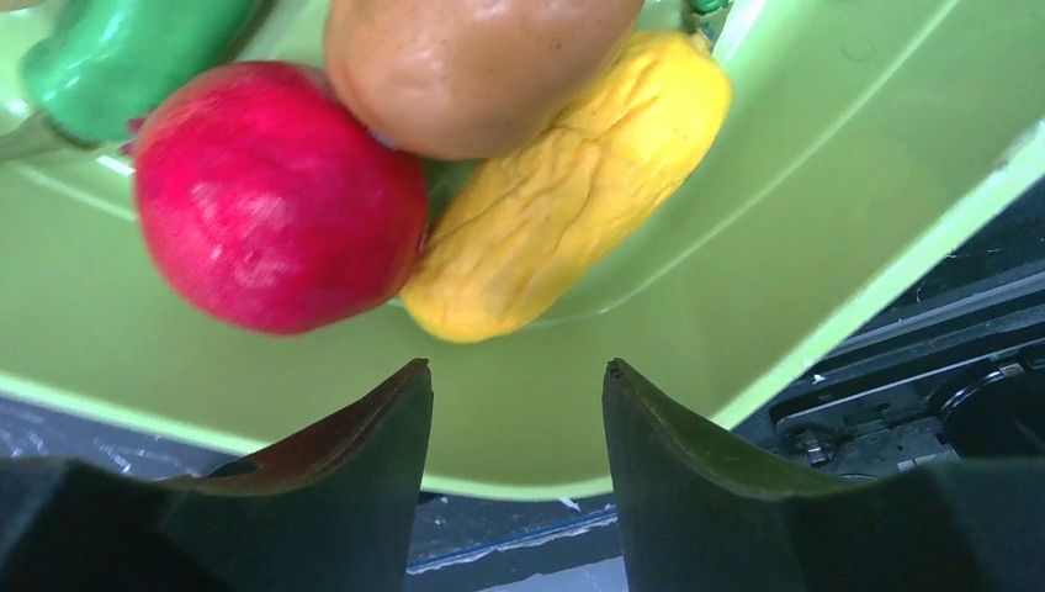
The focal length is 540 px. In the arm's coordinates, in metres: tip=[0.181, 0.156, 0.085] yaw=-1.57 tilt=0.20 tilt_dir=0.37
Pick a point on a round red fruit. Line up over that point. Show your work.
Round red fruit: pixel (277, 199)
Spot straight below the gripper: (521, 316)
Gap right in the picture ~ -0.055 m
Gap up in the picture ~ 0.051 m
Picture right, in the arm's axes = (cos(yaw), sin(yaw)) = (cos(-1.57), sin(-1.57)) = (0.001, -1.000)
Picture up, in the arm's axes = (-sin(yaw), cos(yaw)) = (1.000, 0.001)
Move = gap right * picture right + gap up * picture up = -0.055 * (0.001, -1.000) + 0.051 * (1.000, 0.001) = (0.051, 0.055) m
New position = tip + move = (0.181, 0.156) + (0.051, 0.055) = (0.232, 0.211) m
Length of the move = sqrt(0.051**2 + 0.055**2) = 0.075 m
Lined up already (within 0.02 m)? 0.075 >= 0.02, so no
